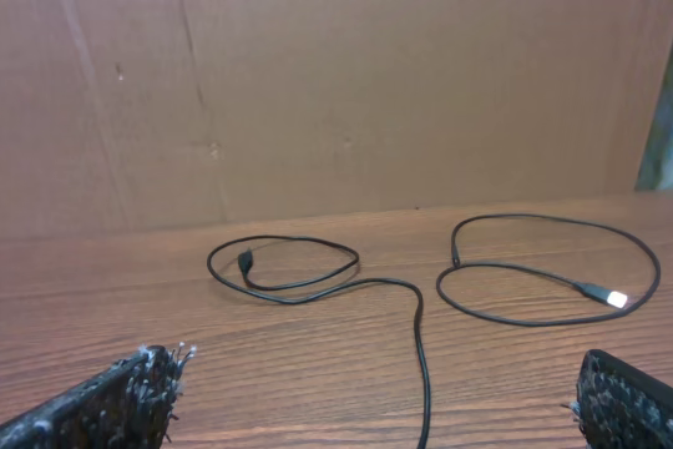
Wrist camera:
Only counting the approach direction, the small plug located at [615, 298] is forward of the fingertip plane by 0.268 metres.
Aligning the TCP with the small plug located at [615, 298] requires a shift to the right.
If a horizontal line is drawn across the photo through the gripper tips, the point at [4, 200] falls above it.
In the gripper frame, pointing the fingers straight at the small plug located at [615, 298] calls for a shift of 0.233 metres right and 0.167 metres down.
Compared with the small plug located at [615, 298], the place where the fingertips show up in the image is lower.
